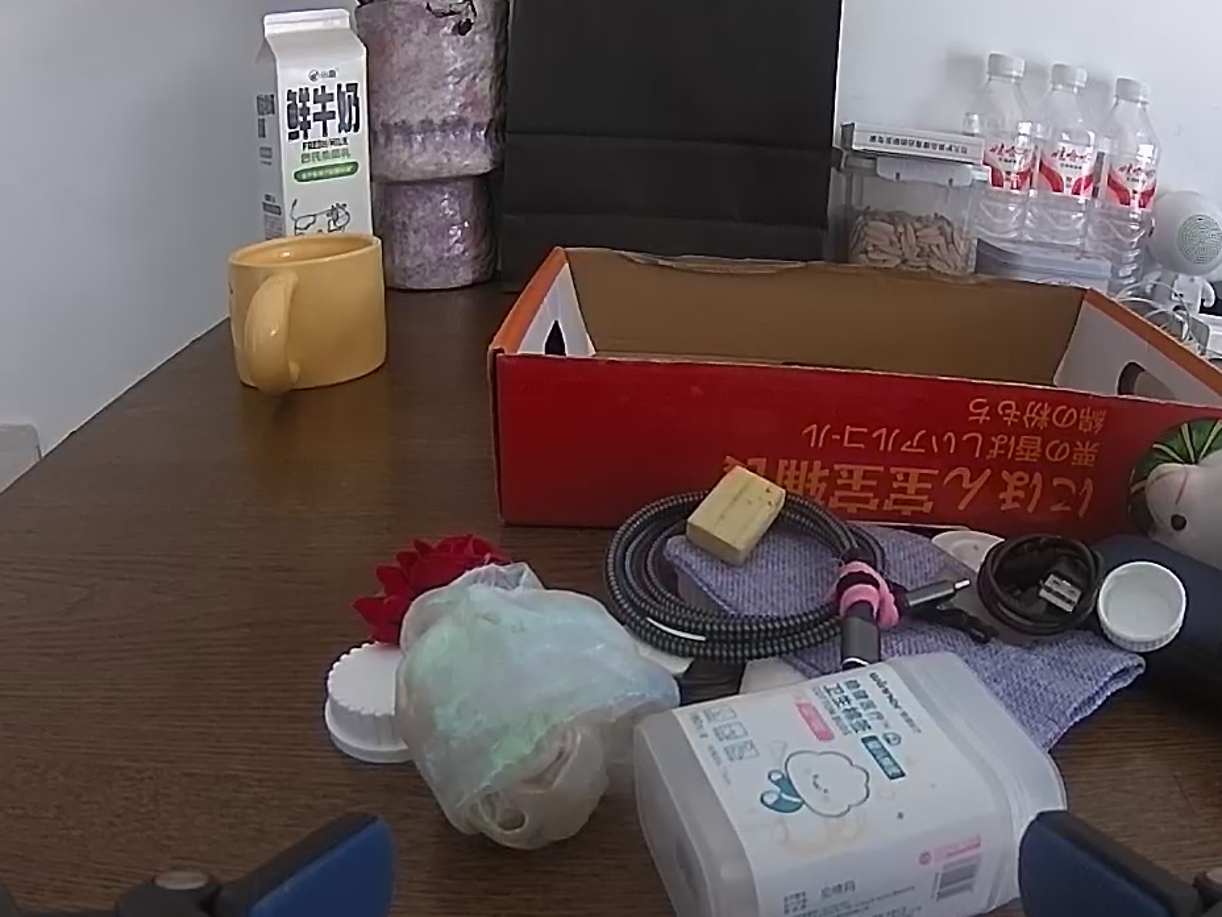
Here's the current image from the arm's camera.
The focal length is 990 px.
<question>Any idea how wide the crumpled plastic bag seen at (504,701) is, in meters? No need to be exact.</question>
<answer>0.06 m</answer>
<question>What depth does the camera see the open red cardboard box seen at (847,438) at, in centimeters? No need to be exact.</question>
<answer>37 cm</answer>
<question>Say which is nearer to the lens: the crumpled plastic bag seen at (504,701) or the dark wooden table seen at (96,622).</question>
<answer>the crumpled plastic bag</answer>
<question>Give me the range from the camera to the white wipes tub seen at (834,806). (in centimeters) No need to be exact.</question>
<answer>20 cm</answer>
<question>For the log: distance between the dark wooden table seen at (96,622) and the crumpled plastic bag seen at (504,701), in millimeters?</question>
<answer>202 mm</answer>
